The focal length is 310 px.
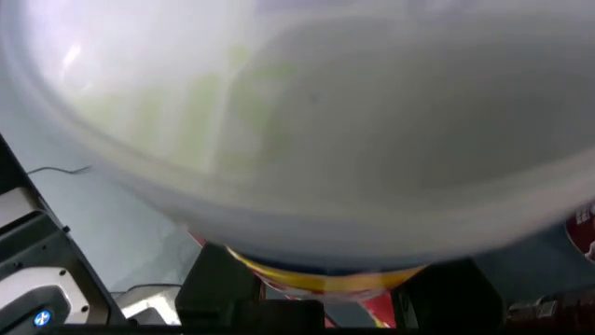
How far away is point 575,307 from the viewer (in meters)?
0.20

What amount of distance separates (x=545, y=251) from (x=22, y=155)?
6.345 ft

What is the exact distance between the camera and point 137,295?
37.24 inches

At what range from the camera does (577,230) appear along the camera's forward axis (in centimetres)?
28.0

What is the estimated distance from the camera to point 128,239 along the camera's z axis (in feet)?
4.17

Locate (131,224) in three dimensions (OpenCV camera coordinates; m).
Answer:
(-0.702, 0.242, 1.293)

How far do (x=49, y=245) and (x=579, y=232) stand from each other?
2.031 feet

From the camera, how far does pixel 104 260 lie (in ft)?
4.06

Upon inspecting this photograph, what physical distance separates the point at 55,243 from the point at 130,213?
3.179ft

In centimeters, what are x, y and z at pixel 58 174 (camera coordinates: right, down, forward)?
(-111.6, 3.0, 141.7)

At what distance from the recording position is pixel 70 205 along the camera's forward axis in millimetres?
1339

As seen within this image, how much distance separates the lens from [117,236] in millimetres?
1280

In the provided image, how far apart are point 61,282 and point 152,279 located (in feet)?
2.98

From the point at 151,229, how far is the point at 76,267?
92.3cm

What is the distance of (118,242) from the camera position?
1271 mm

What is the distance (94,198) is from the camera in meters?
1.35

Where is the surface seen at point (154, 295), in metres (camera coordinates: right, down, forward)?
(-0.443, 0.396, 0.942)
